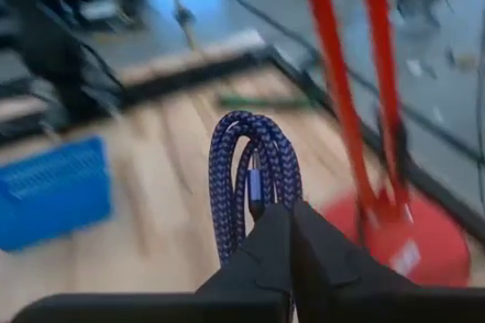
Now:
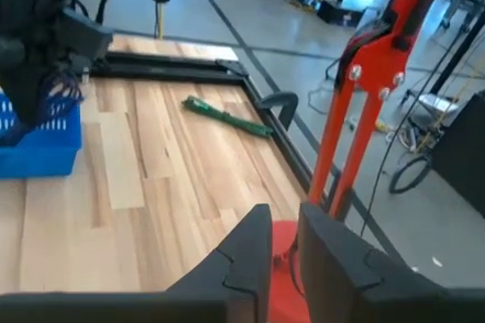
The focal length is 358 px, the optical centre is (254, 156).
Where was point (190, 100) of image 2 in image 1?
[221, 99]
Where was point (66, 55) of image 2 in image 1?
moved
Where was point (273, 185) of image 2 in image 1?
[331, 157]
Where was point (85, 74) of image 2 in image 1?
[112, 108]
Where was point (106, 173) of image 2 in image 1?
[147, 200]
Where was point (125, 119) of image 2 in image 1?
[159, 140]
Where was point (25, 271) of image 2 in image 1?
out of view
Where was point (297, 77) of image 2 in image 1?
[355, 43]
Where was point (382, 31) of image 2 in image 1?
out of view
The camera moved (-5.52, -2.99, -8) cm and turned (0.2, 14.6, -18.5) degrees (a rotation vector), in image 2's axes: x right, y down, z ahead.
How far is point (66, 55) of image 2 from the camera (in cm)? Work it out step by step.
Match in image 1: it moved, so can't triangulate
Estimated depth: about 37.1 cm
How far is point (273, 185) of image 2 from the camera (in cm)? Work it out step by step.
Match in image 1: (331, 157)
Lens distortion: small
With the camera's turn undone = (331, 157) rotated by (-0.2, -14.6, 18.5) degrees = (236, 168)
Parallax in x = 236 - 273 = -37 px
Pixels from centre = 236 - 254 = -18 px
Depth = (focal length * move right - pixels from centre * move ahead) / parallax = (358 * (-5.52) - (-18) * (-8)) / (-37) = (-1976.16 - 144) / (-37) = -2120.16 / (-37) = 57.3 cm
